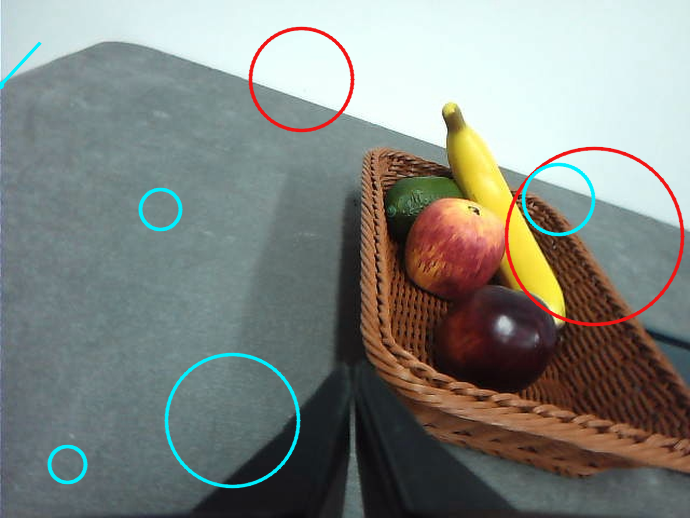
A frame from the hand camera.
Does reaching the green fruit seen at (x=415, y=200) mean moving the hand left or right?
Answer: Right.
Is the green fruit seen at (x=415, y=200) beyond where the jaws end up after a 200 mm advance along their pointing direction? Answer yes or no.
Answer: Yes.
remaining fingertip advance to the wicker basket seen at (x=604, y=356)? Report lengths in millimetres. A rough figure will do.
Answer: Approx. 177 mm.
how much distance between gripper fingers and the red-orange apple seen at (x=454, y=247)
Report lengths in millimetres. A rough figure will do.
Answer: Approx. 223 mm.
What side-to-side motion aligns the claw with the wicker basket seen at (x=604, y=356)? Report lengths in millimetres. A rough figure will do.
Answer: Right: 165 mm.
